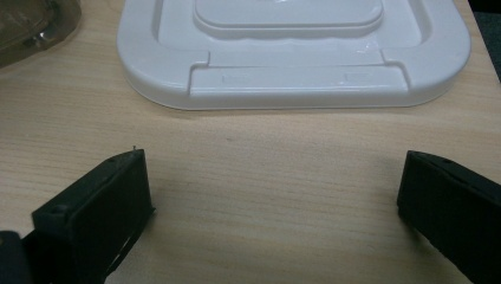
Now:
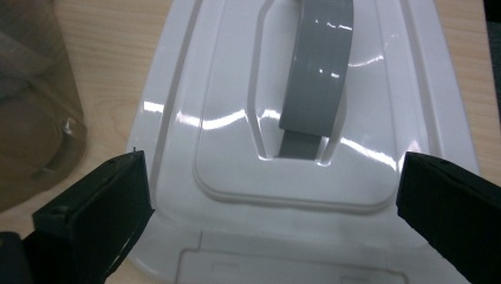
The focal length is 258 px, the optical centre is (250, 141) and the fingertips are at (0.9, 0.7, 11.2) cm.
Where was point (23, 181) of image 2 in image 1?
[16, 46]
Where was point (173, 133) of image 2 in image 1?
out of view
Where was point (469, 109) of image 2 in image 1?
out of view
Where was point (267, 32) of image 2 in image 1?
out of view
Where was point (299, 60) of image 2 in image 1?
out of view
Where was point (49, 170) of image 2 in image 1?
[42, 37]
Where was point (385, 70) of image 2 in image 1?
out of view
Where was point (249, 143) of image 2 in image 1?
out of view
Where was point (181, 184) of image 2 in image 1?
[182, 29]
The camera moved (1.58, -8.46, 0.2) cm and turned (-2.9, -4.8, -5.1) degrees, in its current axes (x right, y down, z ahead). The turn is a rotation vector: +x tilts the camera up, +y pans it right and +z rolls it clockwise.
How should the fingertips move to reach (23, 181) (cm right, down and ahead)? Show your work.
In image 1: (16, 46)
Lens distortion: small
Corrected for the turn = (16, 46) rotated by (2.9, 4.8, 5.1) degrees = (58, 19)
Shift in y = 19 − 181 = -162 px
Pixels from centre = 19 − 141 = -122 px
Depth = (focal length × move down − pixels from centre × move ahead) / shift = (258 × (-8.46) − (-122) × 0.2) / (-162) = (-2182.68 − (-24.4)) / (-162) = -2158.28 / (-162) = 13.3 cm
Right of the camera = (x − centre x) × depth / focal length = (23 − 250) × 13.3 / 258 = -11.7 cm
Down from the camera = (y − centre y) × depth / focal length = (181 − 141) × 13.3 / 258 = 2.1 cm
Offset = (right, down, depth) − fingertips = (-11.7, 2.1, 13.3) − (0.9, 0.7, 11.2) = (-12.6, 1.4, 2.1) cm
Is that point where the fingertips would close? no
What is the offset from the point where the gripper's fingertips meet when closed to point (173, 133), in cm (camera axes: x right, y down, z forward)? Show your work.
In image 1: out of view, so can't triangulate
Depth ≈ 13.4 cm
Right of the camera = (x − centre x) × depth / focal length = (173 − 250) × 13.4 / 258 = -4.0 cm
Down from the camera = (y − centre y) × depth / focal length = (133 − 141) × 13.4 / 258 = -0.4 cm
Offset = (right, down, depth) − fingertips = (-4.0, -0.4, 13.4) − (0.9, 0.7, 11.2) = (-4.9, -1.1, 2.2) cm
Is that point where the fingertips would close? no
